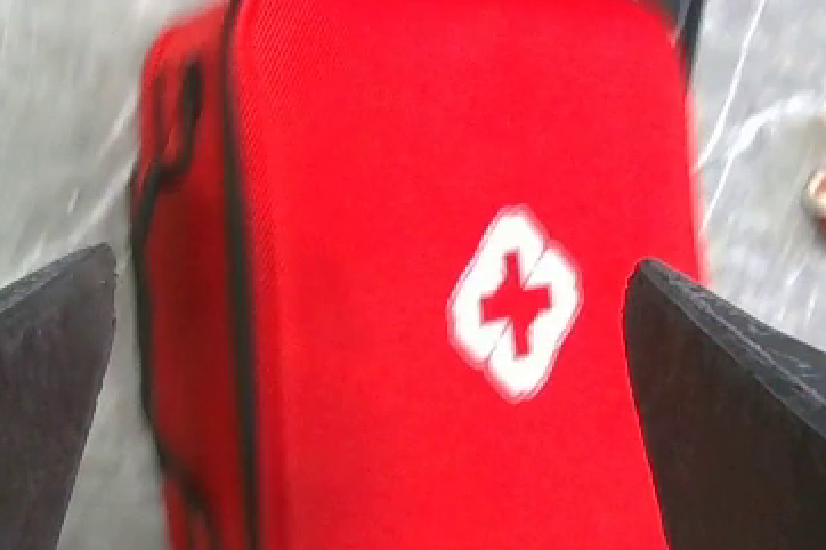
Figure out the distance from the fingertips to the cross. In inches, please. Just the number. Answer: 7.5
